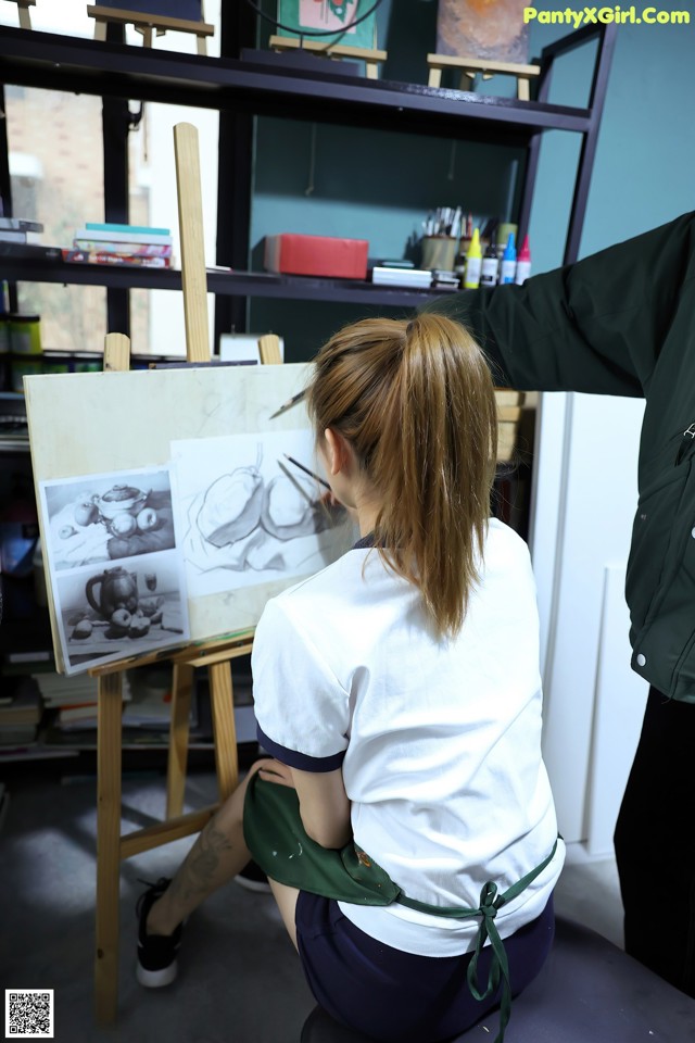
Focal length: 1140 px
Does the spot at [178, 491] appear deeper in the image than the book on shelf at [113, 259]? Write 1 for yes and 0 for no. 0
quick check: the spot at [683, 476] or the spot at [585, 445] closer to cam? the spot at [683, 476]
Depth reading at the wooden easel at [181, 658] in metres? about 1.88 metres
